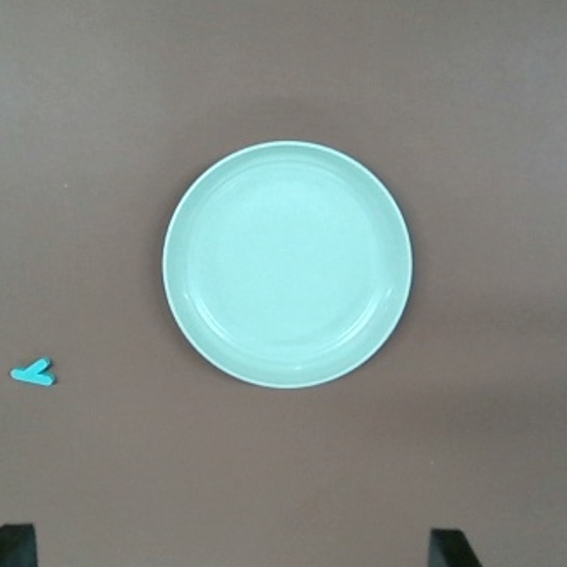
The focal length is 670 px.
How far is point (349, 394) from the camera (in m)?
0.579
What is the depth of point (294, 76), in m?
0.527
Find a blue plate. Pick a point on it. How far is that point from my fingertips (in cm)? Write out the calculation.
Where the fingertips would meet: at (238, 543), depth ≈ 16.4 cm
Blue plate: at (287, 248), depth ≈ 55.0 cm
Forward = object depth - fingertip depth = 55.0 - 16.4 = 38.6 cm
Right of the fingertips ≈ 1.5 cm
Down from the fingertips ≈ -10.4 cm
Straight-line distance = √(forward² + right² + down²) = √(38.6² + 1.5² + (-10.4)²) = 40.0 cm
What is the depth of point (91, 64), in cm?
52.2
